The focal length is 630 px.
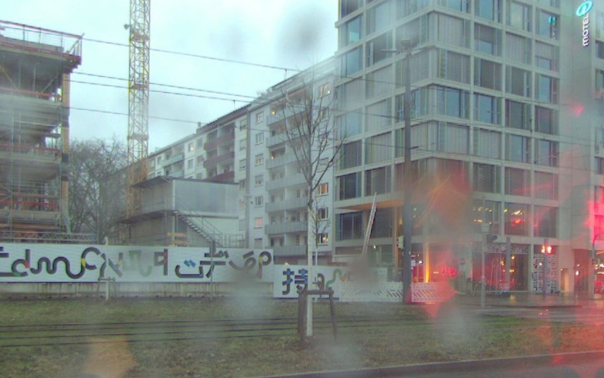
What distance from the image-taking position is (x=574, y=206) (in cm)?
6605

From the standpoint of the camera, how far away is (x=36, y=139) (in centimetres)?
5080

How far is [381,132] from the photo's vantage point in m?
62.2

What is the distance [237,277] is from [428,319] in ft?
71.8

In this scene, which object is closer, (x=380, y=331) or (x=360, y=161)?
(x=380, y=331)

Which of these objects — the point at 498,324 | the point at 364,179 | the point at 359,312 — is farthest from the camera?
the point at 364,179

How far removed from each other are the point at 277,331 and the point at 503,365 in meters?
5.68

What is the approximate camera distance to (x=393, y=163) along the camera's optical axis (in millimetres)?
60670

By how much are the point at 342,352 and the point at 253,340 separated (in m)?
2.52

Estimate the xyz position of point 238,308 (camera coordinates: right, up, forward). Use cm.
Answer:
(-218, -390, 2126)

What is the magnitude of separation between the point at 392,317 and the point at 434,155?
3986cm

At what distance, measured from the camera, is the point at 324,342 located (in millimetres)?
11293

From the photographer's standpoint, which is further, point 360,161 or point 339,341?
point 360,161

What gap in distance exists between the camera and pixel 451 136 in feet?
192

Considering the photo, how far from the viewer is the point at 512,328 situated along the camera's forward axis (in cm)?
1489

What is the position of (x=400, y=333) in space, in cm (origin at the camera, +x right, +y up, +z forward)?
(215, -304, 1382)

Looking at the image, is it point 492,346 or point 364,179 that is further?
point 364,179

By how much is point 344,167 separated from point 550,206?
833 inches

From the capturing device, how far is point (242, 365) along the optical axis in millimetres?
8040

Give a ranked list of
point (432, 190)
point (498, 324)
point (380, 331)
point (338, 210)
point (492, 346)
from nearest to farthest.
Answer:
1. point (492, 346)
2. point (380, 331)
3. point (498, 324)
4. point (432, 190)
5. point (338, 210)

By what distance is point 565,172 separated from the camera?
66.8m

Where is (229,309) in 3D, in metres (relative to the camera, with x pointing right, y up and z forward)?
(-2.42, -3.87, 20.80)

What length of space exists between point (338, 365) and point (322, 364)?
0.68 ft
